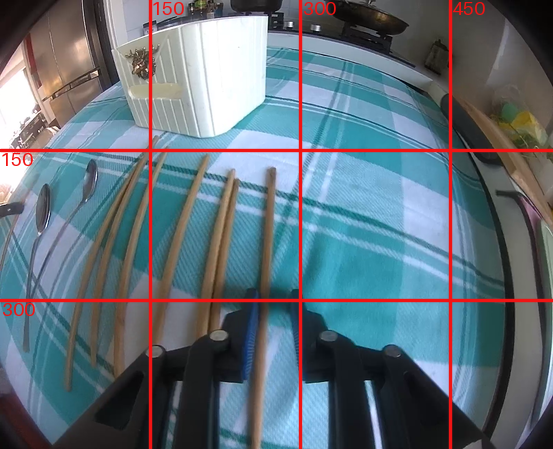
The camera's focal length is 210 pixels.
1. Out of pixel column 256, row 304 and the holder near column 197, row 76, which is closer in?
pixel column 256, row 304
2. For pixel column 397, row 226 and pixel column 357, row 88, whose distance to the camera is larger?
pixel column 357, row 88
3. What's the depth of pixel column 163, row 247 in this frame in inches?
5.5
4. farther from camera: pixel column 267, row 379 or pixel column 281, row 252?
pixel column 281, row 252
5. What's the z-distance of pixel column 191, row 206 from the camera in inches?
6.1
